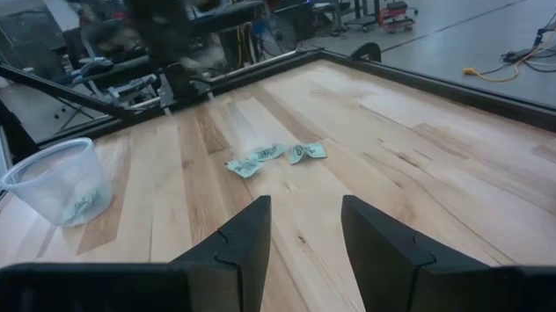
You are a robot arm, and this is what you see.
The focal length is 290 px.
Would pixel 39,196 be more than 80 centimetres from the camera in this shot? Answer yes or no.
no
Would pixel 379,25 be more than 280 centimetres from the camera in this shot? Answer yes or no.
yes
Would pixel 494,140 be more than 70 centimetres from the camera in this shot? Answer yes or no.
no
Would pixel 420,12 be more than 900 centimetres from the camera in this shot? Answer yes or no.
no
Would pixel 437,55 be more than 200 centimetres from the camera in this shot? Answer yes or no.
yes
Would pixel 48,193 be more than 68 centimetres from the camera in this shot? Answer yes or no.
no
